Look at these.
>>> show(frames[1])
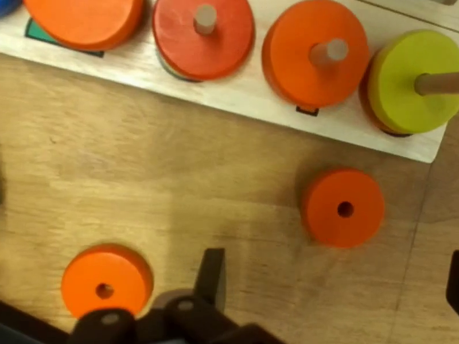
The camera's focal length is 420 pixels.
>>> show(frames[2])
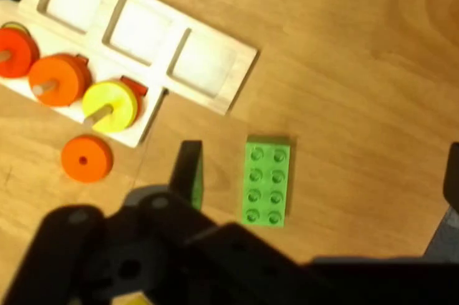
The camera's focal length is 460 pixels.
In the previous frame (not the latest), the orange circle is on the right.
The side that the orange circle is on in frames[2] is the left.
